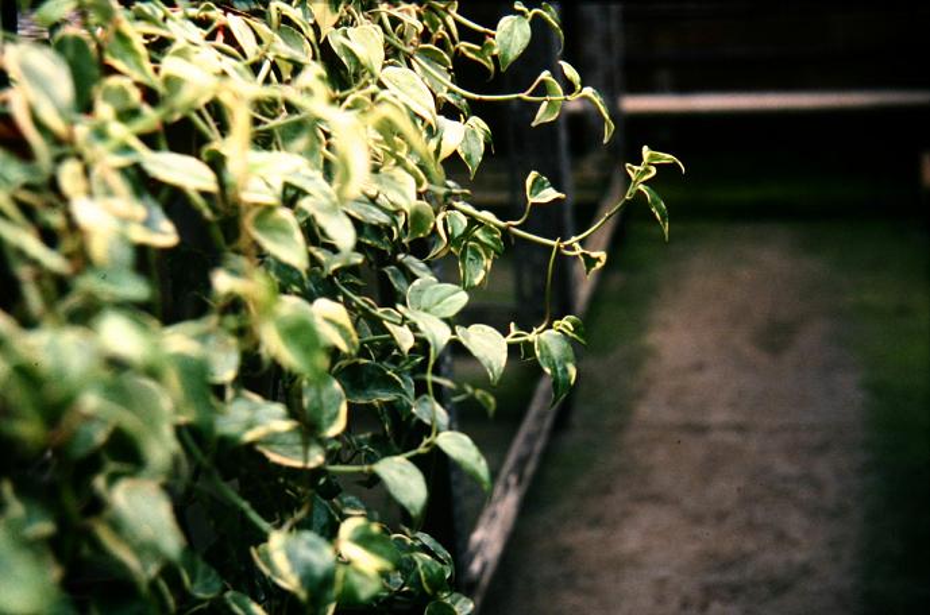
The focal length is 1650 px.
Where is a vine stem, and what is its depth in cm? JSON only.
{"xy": [226, 487], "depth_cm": 105.3}
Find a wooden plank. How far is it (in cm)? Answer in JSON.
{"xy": [506, 494], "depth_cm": 229.8}
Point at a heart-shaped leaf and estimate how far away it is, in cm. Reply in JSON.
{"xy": [404, 483], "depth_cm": 114.0}
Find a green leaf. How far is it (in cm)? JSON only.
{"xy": [43, 84], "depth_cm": 93.6}
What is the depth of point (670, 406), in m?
2.86
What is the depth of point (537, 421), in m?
2.55
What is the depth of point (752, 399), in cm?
286.0
